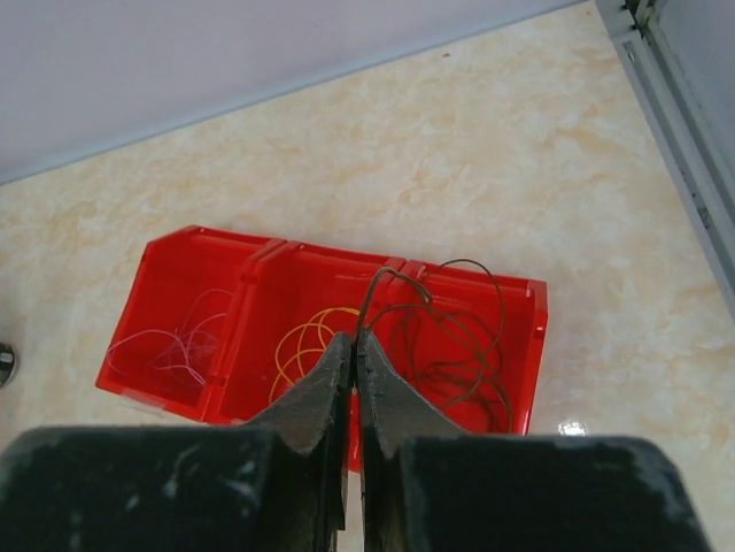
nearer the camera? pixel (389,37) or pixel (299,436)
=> pixel (299,436)
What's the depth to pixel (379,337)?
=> 13.8in
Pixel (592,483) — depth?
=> 1.2in
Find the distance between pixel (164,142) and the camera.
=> 22.6in
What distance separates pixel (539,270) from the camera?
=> 16.1in
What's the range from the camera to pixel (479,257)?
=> 16.9in
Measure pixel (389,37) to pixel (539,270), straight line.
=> 12.4in
